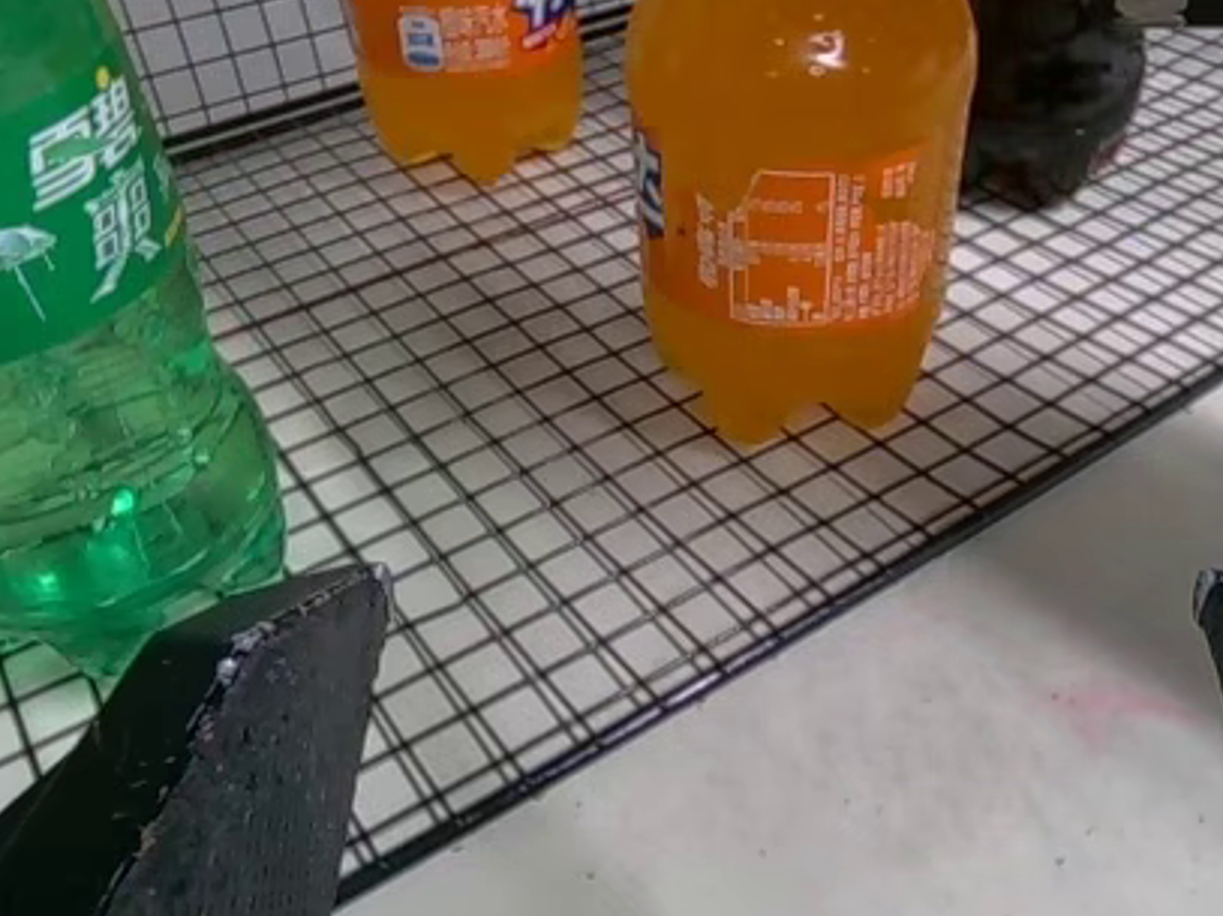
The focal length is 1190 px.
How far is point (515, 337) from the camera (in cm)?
27.8
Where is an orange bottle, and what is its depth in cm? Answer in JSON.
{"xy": [800, 103], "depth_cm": 19.4}
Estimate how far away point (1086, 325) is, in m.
0.28
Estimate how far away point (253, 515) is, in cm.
21.0
